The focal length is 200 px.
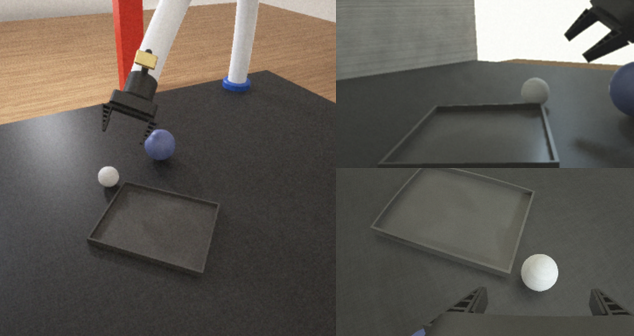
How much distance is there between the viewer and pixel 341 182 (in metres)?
0.299

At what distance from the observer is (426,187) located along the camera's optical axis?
0.287 metres

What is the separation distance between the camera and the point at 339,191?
0.938ft

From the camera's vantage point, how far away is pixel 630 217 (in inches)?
11.91

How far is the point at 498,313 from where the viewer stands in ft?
0.654

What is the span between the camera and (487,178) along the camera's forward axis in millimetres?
293

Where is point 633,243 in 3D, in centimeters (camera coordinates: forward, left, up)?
(26.7, -24.7, 1.9)

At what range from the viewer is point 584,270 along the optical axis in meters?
0.232

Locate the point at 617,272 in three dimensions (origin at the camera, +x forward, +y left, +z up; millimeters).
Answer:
(234, -185, -27)

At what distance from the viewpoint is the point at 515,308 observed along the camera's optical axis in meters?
0.203

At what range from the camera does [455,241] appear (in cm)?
23.9

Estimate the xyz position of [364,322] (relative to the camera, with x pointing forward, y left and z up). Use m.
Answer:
(0.184, 0.137, -0.071)
